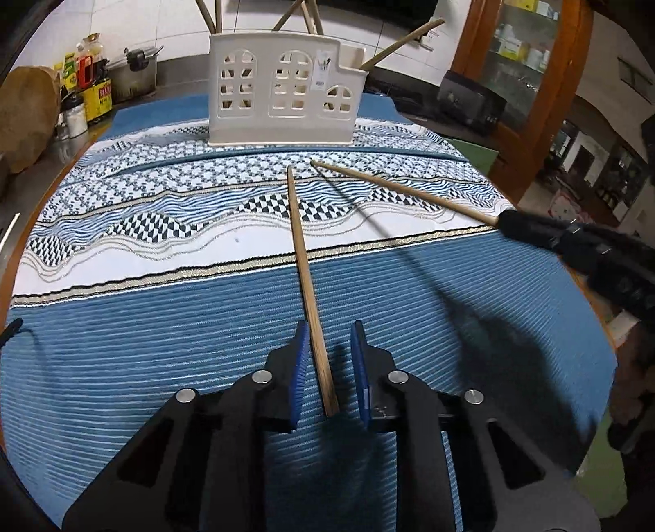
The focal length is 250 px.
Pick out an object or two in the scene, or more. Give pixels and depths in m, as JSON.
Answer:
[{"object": "blue patterned cloth", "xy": [164, 348], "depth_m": 0.116}, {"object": "cream utensil holder", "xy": [283, 90], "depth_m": 0.234}]

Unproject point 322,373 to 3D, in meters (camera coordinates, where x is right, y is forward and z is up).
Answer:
(-0.004, 0.125, -0.057)

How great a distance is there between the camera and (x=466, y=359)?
0.485 ft

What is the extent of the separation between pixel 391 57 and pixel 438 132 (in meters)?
0.575

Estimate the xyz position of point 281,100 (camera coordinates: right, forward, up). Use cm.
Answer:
(-5.7, 24.2, 18.9)

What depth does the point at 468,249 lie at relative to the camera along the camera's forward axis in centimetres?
22.8

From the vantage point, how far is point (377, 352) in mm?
94

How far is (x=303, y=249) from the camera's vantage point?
0.179m

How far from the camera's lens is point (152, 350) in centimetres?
11.2

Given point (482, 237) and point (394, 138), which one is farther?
point (394, 138)

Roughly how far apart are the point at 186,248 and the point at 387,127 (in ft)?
1.401

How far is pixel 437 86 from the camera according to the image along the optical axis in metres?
1.101

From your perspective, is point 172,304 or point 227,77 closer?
point 172,304

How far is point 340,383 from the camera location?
0.127m

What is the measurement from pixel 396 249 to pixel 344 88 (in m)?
0.211

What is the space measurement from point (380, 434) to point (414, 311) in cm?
8.8

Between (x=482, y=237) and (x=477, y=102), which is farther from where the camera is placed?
(x=477, y=102)

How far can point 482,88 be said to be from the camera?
0.739 metres
